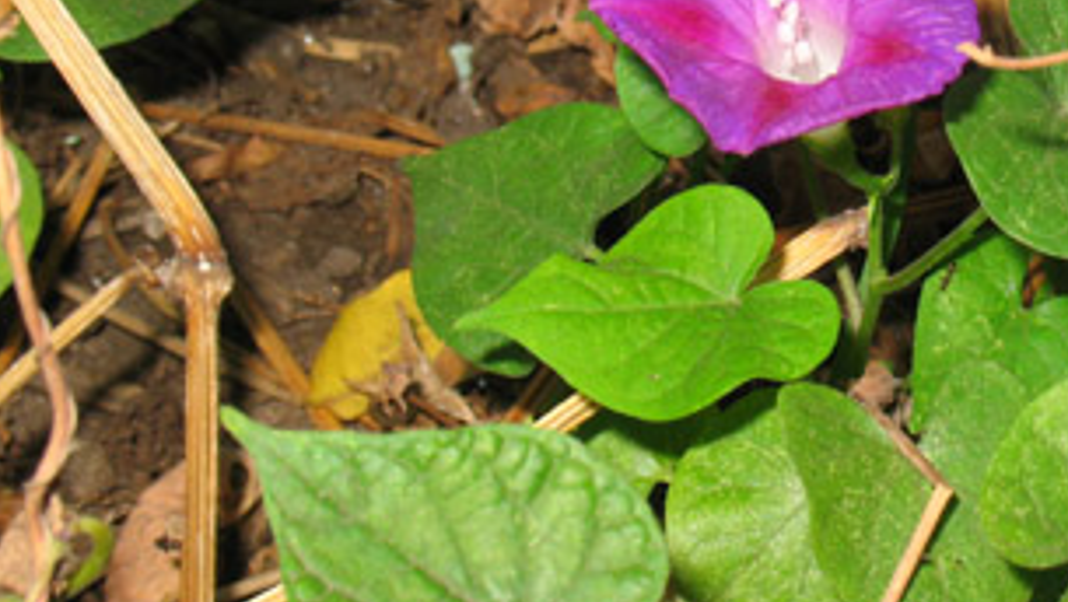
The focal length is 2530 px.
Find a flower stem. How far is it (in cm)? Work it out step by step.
Position in the image: (877, 250)
Endpoints: (849, 379), (908, 113)
Span in pixels = √((908 − 849)² + (379 − 113)²) = 272 px
Physical span ≈ 4.5 cm
Depth = focal length × physical span / span in pixels = 2530 × 4.5 / 272 = 41.9 cm
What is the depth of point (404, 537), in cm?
33.7
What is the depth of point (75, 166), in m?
0.488
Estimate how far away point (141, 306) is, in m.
0.473
